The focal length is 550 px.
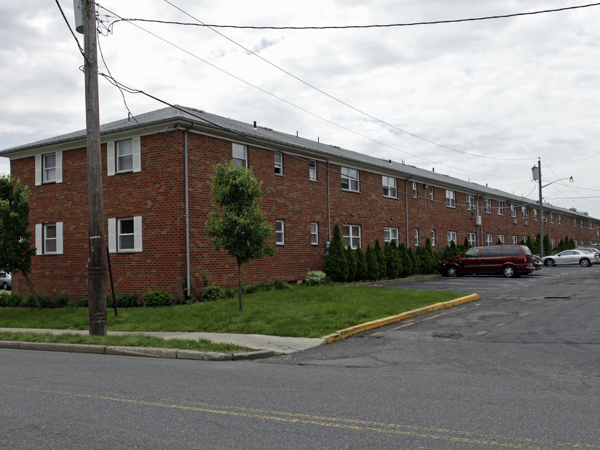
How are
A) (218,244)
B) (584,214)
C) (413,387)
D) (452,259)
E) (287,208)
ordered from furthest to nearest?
1. (584,214)
2. (452,259)
3. (287,208)
4. (218,244)
5. (413,387)

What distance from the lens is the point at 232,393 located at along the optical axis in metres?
6.80

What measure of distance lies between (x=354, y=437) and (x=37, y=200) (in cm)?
2047

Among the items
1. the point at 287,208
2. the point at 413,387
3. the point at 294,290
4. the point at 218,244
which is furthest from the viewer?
the point at 287,208

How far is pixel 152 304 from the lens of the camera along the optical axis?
57.9ft

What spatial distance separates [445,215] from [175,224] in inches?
898

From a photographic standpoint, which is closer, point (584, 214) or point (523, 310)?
point (523, 310)

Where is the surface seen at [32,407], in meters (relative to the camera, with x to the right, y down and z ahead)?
(-3.03, 2.06, 6.18)

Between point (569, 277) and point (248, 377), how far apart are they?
2453 centimetres

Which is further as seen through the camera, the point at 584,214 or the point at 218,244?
the point at 584,214

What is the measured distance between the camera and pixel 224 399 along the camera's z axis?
21.2ft

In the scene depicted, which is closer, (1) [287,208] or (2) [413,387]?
(2) [413,387]

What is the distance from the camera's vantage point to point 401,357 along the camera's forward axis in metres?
9.24

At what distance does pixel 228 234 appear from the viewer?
45.6ft

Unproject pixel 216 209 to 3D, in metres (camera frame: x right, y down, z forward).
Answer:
(-2.24, -0.41, 14.79)

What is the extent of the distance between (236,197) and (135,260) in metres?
6.59

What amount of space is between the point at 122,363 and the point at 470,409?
20.2ft

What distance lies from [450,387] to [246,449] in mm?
3245

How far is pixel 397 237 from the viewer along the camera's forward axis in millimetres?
30780

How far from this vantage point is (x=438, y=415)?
218 inches

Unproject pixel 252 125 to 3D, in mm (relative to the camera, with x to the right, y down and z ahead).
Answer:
(-2359, -4882, 27158)

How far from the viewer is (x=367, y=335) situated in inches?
461

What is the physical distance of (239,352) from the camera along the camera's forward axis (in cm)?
985
